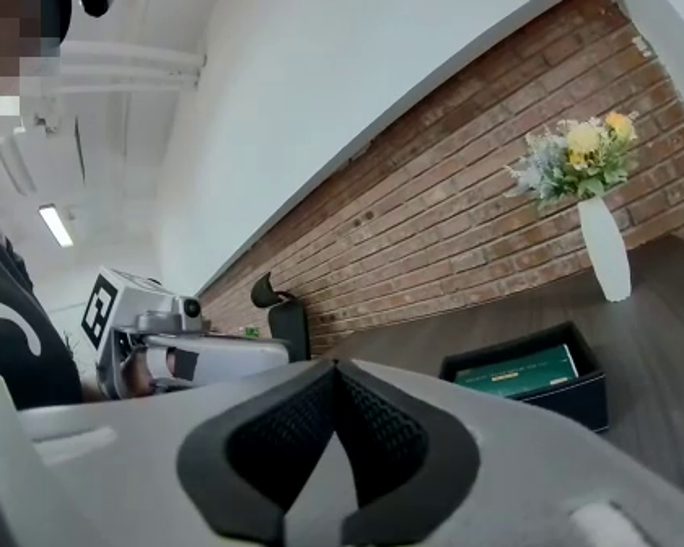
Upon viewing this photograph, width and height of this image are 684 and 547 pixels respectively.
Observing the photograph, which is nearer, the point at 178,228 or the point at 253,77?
the point at 253,77

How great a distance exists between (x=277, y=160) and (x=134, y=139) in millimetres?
1824

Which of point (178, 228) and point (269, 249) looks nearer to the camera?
point (269, 249)

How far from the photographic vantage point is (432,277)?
0.790 metres

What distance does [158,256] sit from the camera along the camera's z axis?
2916 millimetres

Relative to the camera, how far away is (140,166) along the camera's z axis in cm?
191.0

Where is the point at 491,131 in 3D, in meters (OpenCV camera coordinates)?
(0.406, -0.374, 0.539)

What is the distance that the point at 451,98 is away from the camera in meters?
0.564

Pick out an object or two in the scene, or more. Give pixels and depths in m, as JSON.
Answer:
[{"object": "packet", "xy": [520, 368], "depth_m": 0.268}]

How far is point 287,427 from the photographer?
0.244ft

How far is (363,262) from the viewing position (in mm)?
955

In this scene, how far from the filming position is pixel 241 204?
1.181m

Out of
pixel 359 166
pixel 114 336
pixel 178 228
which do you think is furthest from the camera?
pixel 178 228

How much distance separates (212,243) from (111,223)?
2.275 metres

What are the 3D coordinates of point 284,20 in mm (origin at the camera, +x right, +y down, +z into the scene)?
(-230, -996, 668)

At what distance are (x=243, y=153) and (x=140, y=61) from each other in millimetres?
955

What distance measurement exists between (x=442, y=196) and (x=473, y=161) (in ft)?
0.443

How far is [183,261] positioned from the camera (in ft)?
6.997
